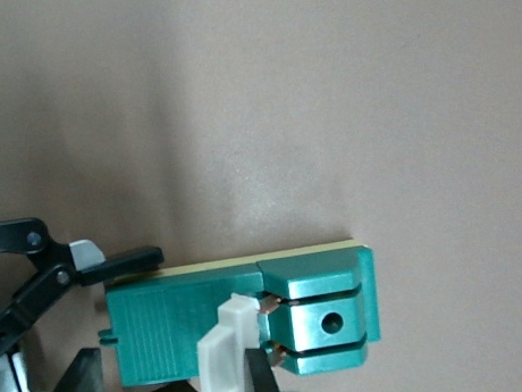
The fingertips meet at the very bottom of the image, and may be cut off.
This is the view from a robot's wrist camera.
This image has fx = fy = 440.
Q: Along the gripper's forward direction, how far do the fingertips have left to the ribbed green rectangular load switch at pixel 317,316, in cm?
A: Roughly 1.4 cm ahead of the tips.
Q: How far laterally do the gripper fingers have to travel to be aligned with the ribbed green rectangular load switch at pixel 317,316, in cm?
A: 5.9 cm right.
